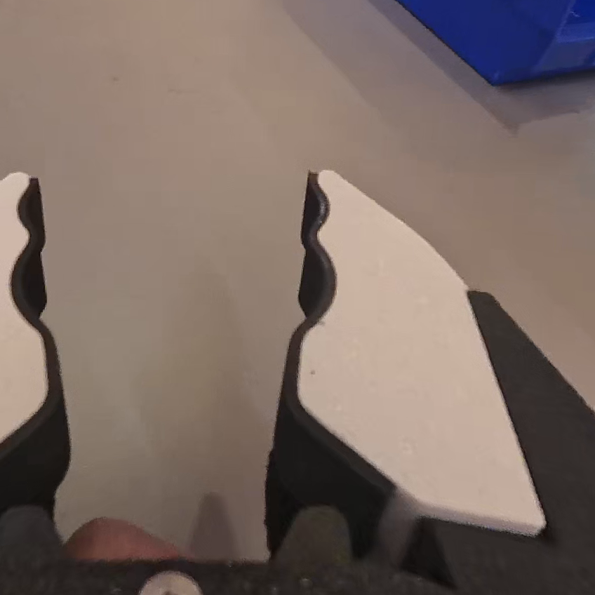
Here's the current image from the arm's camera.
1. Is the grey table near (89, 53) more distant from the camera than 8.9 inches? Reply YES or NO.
YES
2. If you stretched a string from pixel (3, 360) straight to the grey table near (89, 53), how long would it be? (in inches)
10.7
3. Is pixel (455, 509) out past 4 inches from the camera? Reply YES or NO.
NO
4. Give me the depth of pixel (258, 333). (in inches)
9.1
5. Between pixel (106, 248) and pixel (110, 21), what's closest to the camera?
pixel (106, 248)
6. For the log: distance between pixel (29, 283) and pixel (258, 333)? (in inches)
5.7
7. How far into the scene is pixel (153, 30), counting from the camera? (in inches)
12.6
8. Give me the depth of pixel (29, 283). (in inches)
3.6
